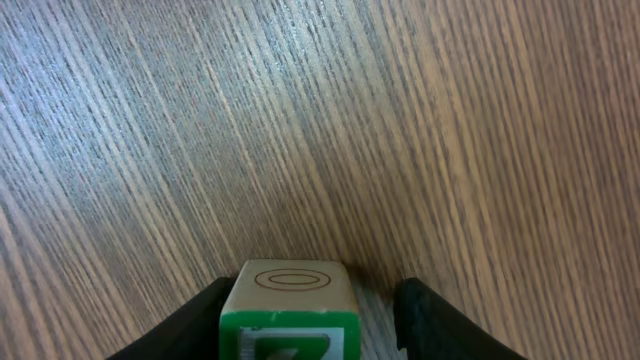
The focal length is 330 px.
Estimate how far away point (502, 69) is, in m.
0.095
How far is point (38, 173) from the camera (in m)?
0.093
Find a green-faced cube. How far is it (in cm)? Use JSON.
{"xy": [290, 319], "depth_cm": 6.8}
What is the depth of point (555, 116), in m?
0.097
